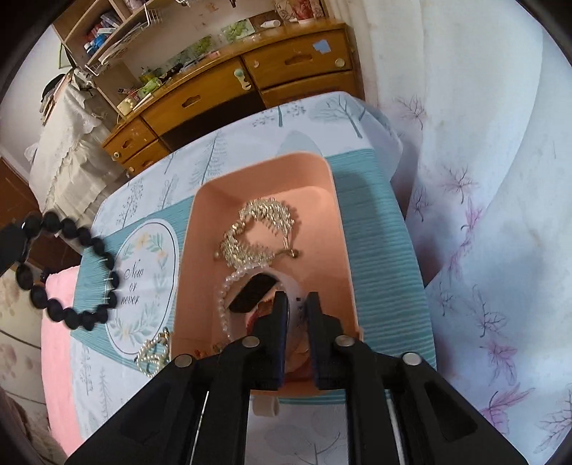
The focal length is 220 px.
Query: which one closer to camera, the point at x=126, y=247 or the point at x=435, y=243? Tell me briefly.
Result: Closer: the point at x=126, y=247
Query: Depth estimate for the point at x=370, y=275, please. Roughly is fine. Tell me briefly.
Result: Looks like 6 inches.
Query: Seen from the camera, which is farther off, the point at x=474, y=177 or the point at x=219, y=189? Tell me briefly.
Result: The point at x=474, y=177, I'd say.
Query: How far does the camera sit from the point at x=240, y=105? Roughly is fine. Answer in a sentence.
Result: Its depth is about 27 inches.
